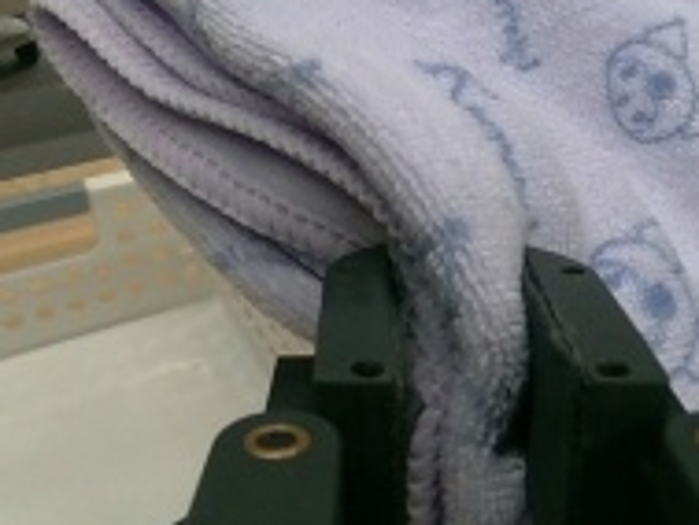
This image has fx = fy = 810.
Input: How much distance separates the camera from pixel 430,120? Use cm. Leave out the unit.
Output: 10.2
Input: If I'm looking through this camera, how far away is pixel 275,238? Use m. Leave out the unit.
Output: 0.114
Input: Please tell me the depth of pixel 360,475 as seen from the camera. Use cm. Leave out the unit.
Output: 7.6
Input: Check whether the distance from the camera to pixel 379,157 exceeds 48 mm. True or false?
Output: True.
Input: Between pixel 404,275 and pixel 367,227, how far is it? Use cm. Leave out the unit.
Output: 1.3
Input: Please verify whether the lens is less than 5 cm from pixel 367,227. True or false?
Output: False.
